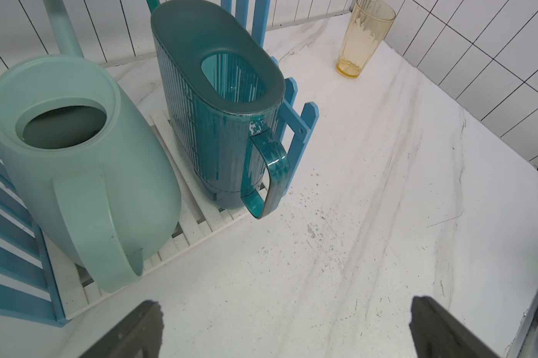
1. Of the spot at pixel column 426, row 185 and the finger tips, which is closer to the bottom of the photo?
The finger tips are closer to the bottom edge than the spot at pixel column 426, row 185.
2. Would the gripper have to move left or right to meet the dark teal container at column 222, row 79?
Hmm, left.
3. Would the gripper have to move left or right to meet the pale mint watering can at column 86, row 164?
Hmm, left.
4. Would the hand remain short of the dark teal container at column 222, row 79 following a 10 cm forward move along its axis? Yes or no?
yes
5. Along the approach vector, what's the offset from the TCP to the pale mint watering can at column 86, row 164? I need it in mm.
Roughly 97 mm ahead of the tips.
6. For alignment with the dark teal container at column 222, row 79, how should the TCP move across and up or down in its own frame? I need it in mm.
It's 50 mm left and 40 mm up in the gripper's frame.
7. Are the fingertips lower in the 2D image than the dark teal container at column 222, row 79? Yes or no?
Yes.
